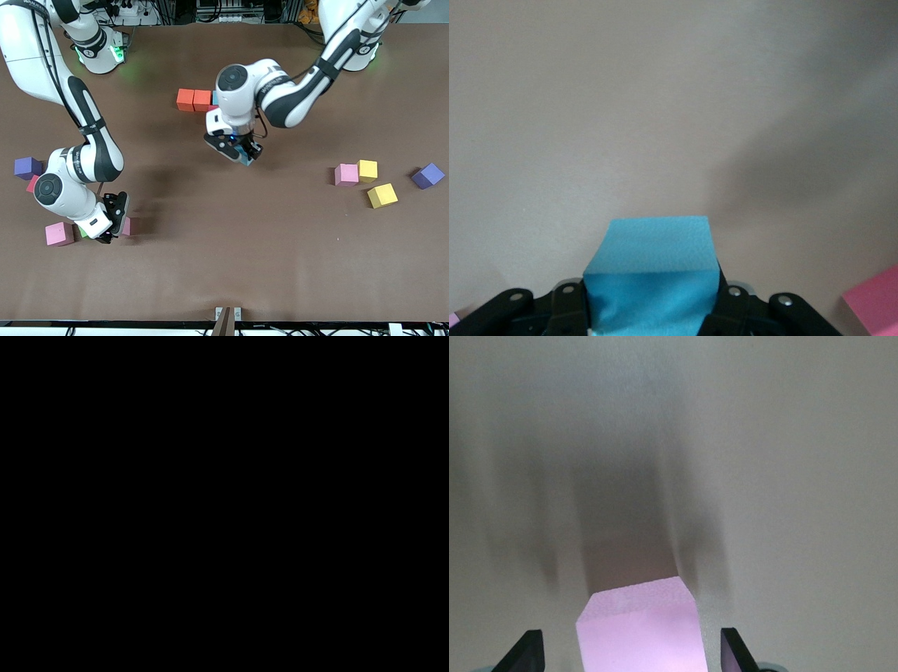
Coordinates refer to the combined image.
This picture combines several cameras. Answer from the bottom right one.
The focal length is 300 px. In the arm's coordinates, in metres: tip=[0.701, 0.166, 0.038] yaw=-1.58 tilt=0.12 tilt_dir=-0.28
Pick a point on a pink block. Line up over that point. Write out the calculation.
Pink block: at (640, 647)
Where the gripper would land: (633, 633)
Error right in the image ≈ 0.004 m
Error up in the image ≈ 0.000 m
Image right, in the arm's axes = (cos(yaw), sin(yaw)) = (cos(-1.58), sin(-1.58)) = (-0.009, -1.000)
Image up, in the arm's axes = (-sin(yaw), cos(yaw)) = (1.000, -0.009)
Move = error right × image right + error up × image up = 0.004 × (-0.009, -1.000) + 0.000 × (1.000, -0.009) = (0.000, -0.004) m
Goal = tip + move = (0.701, 0.166) + (0.000, -0.004) = (0.701, 0.162) m
Distance to move = √(0.000² + (-0.004)²) = 0.004 m
Already lined up (within 0.02 m)? 0.004 < 0.02, so yes
